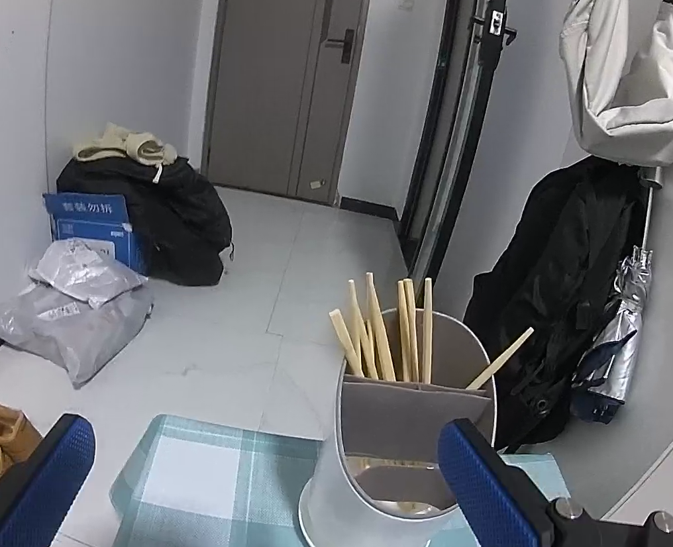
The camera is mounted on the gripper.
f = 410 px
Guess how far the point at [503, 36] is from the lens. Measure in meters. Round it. The z-distance from the camera to the point at [503, 36] is 0.78 m.
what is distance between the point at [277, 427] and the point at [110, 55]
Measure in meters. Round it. The point at [277, 427] and the point at [110, 55] are 1.39 m apart.
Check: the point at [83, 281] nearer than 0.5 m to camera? Nope.
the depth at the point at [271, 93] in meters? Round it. The point at [271, 93] appears at a camera distance of 2.26 m.
